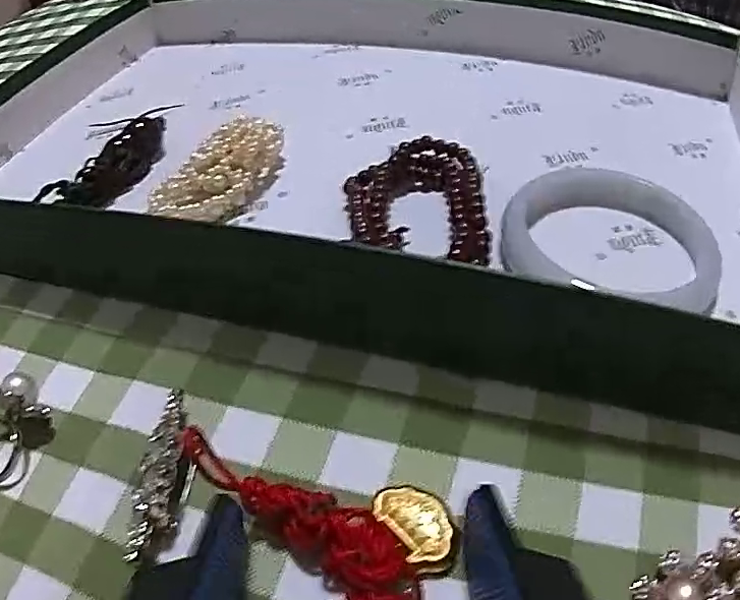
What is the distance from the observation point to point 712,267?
0.17 meters

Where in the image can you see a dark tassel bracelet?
(114, 156)

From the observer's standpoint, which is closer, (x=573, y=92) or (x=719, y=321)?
(x=719, y=321)

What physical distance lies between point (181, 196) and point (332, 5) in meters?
0.16

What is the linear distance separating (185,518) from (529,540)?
75 mm

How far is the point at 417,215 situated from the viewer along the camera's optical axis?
199mm

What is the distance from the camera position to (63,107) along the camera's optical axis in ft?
0.94

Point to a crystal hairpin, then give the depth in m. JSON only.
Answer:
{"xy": [158, 473], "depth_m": 0.132}

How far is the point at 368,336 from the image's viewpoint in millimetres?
155

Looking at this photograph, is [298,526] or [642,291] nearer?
[298,526]

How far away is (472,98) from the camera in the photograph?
0.26m

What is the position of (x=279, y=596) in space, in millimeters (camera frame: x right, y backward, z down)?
(-18, -114, 59)

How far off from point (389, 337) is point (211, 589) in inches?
3.16

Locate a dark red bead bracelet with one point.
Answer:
(422,197)

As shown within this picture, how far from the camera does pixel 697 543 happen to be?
0.379 feet

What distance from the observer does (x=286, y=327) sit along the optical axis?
16.4 centimetres

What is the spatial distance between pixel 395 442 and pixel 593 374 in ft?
0.16

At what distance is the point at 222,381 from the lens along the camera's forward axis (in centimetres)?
15.6

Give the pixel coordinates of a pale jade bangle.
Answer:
(610,241)

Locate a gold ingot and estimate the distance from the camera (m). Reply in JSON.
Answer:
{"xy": [371, 542], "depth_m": 0.113}

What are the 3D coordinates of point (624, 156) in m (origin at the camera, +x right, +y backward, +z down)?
(0.098, -0.223, -0.057)

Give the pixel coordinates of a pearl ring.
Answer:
(9,431)

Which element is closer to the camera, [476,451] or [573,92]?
[476,451]
